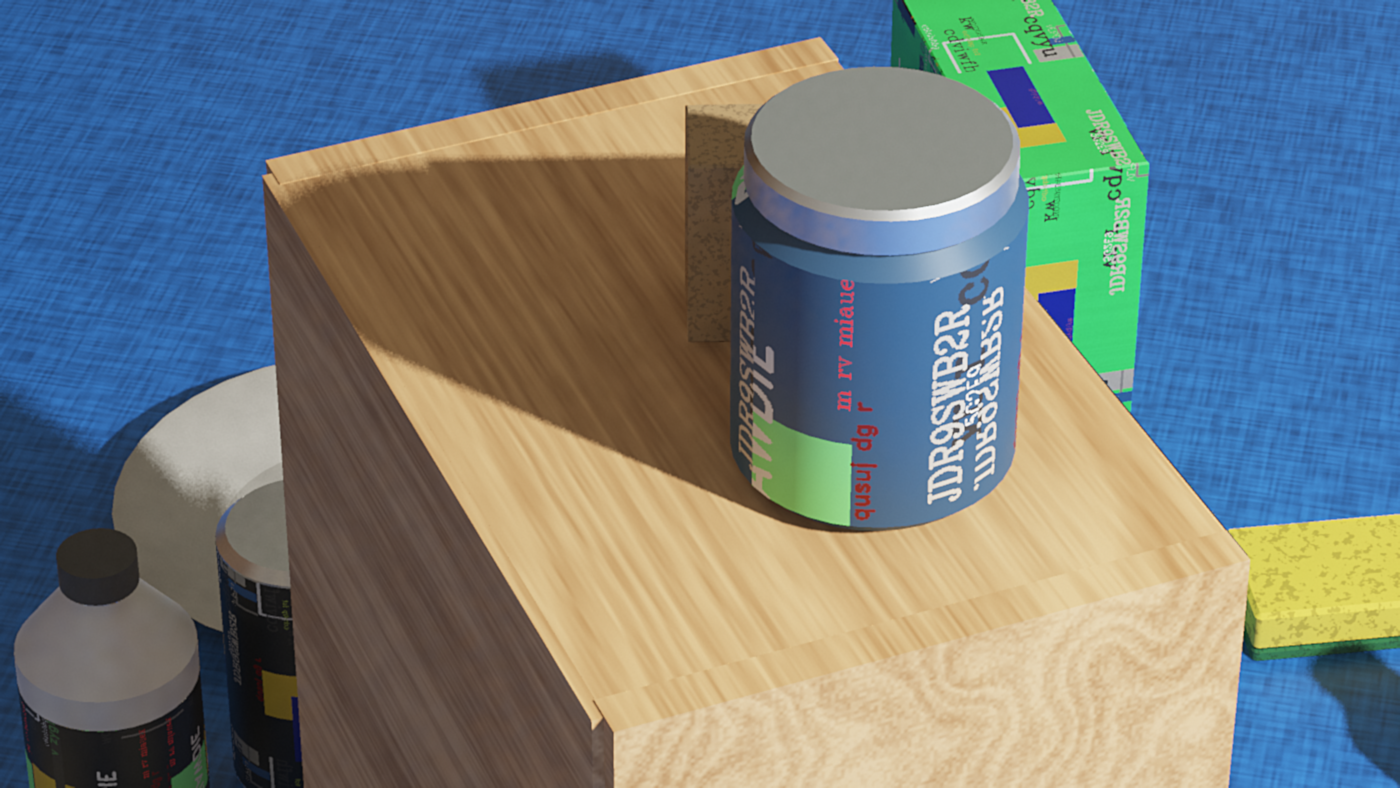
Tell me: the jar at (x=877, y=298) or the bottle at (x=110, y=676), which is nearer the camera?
the jar
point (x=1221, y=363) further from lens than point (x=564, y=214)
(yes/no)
yes
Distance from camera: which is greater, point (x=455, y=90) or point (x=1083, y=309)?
point (x=455, y=90)
